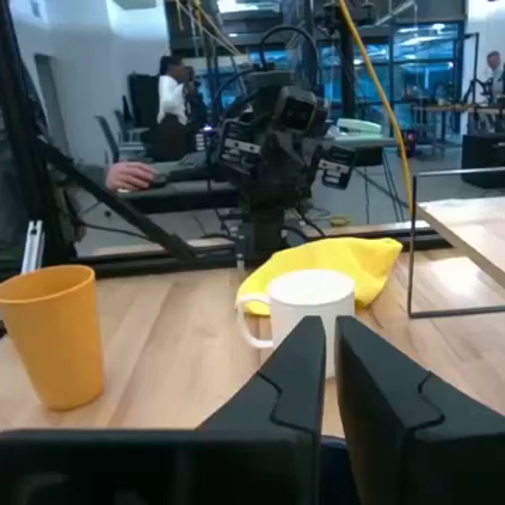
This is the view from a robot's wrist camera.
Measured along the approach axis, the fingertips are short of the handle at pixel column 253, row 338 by 346 millimetres.
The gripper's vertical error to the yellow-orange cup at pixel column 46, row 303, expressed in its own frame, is 117 millimetres down.
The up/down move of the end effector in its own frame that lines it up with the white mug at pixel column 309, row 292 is 131 millimetres down.
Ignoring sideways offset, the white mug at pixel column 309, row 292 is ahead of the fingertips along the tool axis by 301 millimetres.
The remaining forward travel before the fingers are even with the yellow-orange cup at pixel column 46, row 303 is 248 millimetres.
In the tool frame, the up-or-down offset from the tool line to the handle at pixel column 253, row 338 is 209 millimetres down.
